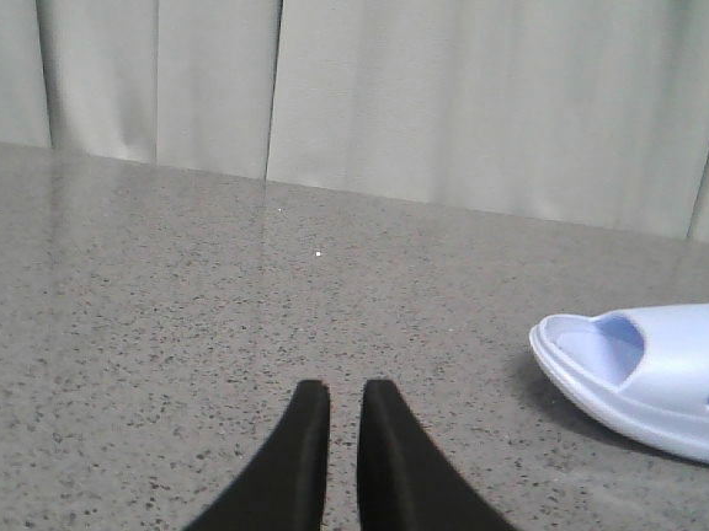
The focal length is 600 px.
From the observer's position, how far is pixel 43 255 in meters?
0.406

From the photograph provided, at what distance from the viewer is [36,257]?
401 millimetres

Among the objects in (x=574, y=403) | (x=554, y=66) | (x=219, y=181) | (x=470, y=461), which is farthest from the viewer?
(x=219, y=181)

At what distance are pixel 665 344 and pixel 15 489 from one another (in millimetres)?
280

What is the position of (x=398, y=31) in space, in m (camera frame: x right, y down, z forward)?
(0.042, -0.226, 0.582)

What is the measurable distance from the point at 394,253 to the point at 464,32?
249 millimetres

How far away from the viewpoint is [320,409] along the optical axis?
98 millimetres

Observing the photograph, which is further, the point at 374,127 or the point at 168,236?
the point at 374,127

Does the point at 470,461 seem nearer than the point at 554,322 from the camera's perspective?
Yes

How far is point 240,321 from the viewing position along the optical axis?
352 mm

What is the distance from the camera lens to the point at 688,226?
628 mm

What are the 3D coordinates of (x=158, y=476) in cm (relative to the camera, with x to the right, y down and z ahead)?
(-7.4, 7.9, 23.2)

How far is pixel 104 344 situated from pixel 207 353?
0.171 ft

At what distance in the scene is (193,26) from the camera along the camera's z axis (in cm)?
59.9

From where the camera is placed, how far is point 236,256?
1.458ft

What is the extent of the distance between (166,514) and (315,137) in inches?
18.37

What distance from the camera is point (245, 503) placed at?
0.073m

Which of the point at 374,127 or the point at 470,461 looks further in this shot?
the point at 374,127

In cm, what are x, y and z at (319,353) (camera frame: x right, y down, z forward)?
(-1.9, 4.8, 33.0)

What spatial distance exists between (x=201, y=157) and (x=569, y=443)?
493 millimetres

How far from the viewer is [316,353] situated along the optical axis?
0.329m

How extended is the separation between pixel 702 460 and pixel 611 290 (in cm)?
20.7

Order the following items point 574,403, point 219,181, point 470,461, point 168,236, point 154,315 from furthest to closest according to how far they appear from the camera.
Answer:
point 219,181 → point 168,236 → point 154,315 → point 574,403 → point 470,461
